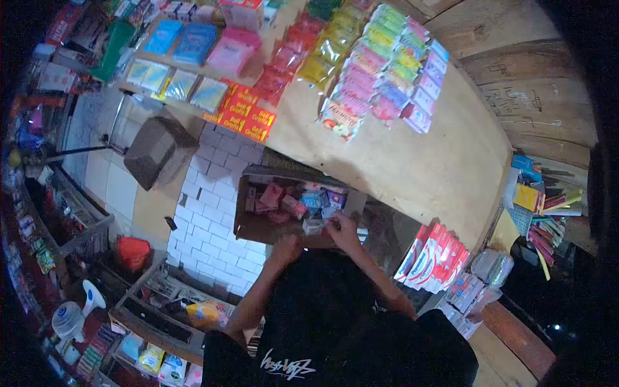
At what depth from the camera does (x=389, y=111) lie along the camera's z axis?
44.5cm

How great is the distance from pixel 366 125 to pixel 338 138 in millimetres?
84

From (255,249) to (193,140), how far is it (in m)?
0.899

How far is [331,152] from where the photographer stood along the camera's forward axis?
1.599 ft

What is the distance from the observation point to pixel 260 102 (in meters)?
0.433

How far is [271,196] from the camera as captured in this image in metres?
0.750

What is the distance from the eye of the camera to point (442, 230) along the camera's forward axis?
22.11 inches

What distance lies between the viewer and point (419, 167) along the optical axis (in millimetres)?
532

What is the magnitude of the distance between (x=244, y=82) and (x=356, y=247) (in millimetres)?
501

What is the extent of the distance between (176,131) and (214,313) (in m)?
1.216

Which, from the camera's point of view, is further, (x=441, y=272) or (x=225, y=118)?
(x=441, y=272)

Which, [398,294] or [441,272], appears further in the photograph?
[441,272]

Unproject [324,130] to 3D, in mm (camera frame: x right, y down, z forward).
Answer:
(56, -157, 474)

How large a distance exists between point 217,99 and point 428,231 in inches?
30.73

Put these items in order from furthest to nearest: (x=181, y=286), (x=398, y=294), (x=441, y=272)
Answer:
(x=181, y=286)
(x=441, y=272)
(x=398, y=294)

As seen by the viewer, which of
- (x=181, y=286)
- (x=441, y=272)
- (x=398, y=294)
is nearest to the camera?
(x=398, y=294)

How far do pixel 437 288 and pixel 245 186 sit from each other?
34.30 inches

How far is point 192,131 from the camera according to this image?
1.135m

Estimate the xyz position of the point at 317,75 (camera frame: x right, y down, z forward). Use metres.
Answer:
(0.038, -0.277, 0.407)

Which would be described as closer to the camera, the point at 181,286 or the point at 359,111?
the point at 359,111

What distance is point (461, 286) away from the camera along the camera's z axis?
66.9 centimetres

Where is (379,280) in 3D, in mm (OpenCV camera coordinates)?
(192, 215, 424)

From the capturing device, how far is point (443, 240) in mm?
570
